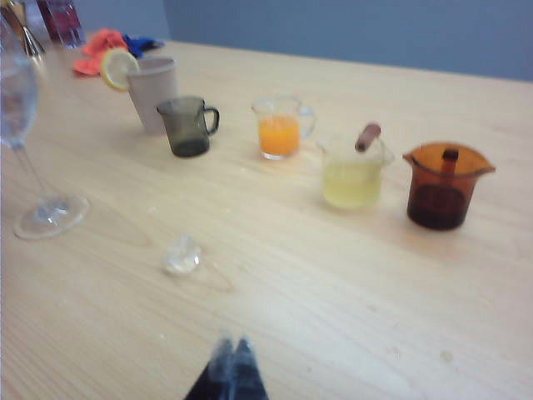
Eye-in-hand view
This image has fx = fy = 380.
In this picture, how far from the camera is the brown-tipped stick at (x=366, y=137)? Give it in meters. I'd estimate 0.397m.
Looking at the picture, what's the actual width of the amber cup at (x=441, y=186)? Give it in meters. Somewhere near 0.060m.
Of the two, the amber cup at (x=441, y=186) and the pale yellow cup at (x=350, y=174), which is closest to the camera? the amber cup
